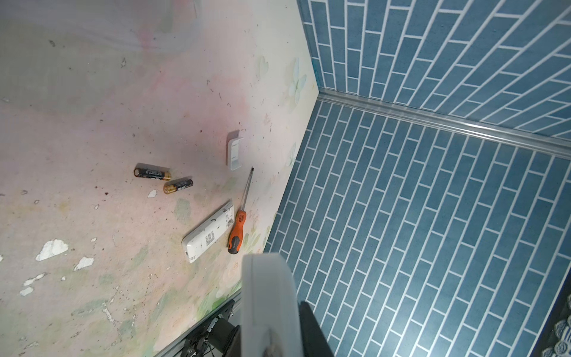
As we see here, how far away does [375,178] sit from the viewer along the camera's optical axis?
2.357 ft

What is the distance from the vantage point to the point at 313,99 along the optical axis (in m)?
0.702

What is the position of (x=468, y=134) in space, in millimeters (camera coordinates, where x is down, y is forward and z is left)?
(-179, 630, -602)

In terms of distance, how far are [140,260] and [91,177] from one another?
13.2 cm

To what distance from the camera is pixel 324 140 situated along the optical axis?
31.03 inches

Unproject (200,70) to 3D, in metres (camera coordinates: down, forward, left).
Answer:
(-0.153, 0.264, 0.102)

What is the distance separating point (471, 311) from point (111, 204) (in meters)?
0.929

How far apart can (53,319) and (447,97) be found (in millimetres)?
871

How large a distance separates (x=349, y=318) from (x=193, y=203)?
69.2 cm

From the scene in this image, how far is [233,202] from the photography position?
45.5 cm

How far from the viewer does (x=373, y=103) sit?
71.4cm

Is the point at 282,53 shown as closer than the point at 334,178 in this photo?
Yes

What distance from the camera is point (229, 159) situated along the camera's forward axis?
0.373m

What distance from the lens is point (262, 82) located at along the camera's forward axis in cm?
39.7

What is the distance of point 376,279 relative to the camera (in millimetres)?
702

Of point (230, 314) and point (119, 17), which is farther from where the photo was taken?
point (230, 314)

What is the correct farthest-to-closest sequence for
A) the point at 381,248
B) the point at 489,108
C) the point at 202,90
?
the point at 381,248, the point at 489,108, the point at 202,90
